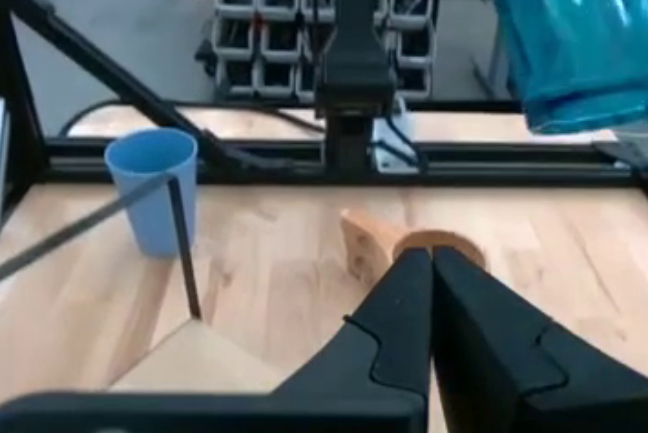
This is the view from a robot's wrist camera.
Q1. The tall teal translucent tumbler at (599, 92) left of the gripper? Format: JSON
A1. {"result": false}

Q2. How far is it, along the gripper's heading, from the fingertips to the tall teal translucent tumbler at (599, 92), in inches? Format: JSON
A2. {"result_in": 5.5}

